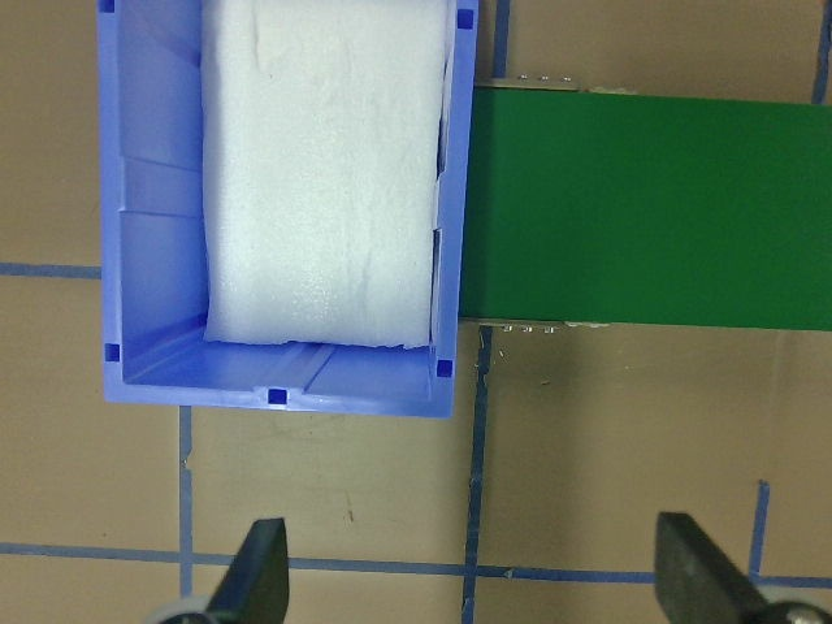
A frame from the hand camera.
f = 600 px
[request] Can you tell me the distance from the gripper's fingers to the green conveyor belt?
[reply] 29.5 centimetres from the fingertips.
